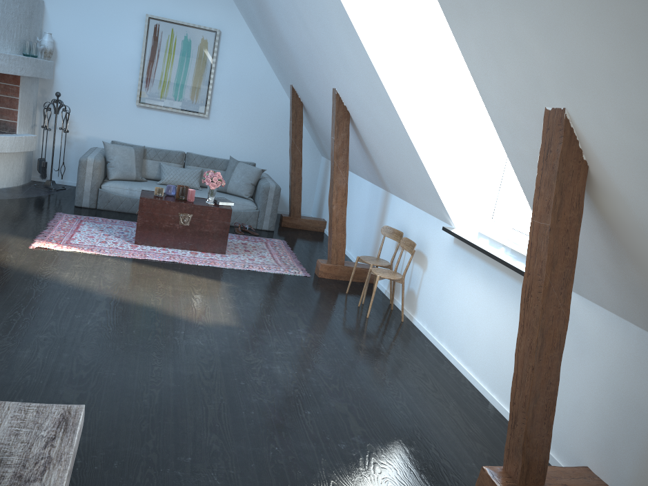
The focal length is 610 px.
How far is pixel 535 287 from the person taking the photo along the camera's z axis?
2672mm

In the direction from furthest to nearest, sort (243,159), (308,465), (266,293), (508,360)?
1. (243,159)
2. (266,293)
3. (508,360)
4. (308,465)

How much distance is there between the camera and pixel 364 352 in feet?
14.8

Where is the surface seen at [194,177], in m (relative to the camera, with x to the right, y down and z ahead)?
(-1.67, -0.84, 7.92)

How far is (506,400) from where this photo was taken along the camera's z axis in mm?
3909

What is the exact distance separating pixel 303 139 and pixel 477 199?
15.1ft

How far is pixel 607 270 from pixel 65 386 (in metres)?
2.83

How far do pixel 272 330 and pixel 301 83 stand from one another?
12.1 feet

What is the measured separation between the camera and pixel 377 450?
3.24 metres

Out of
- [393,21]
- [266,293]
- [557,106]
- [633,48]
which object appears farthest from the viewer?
[266,293]

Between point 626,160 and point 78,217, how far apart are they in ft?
19.4

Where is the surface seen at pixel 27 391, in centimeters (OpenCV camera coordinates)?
(-153, 77, 318)

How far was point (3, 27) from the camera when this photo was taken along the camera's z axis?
702 cm

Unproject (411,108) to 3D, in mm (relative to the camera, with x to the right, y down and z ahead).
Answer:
(645, -992, 4495)

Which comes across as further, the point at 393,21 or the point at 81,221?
the point at 81,221

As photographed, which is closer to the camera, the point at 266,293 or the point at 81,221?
the point at 266,293

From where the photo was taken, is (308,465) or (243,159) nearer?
(308,465)

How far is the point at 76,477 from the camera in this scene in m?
2.60

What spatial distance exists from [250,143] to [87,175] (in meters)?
2.44

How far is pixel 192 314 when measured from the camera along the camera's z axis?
4.63m

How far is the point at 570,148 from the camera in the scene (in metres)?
2.47

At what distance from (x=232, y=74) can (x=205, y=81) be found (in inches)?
14.9

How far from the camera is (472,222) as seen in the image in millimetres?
4860
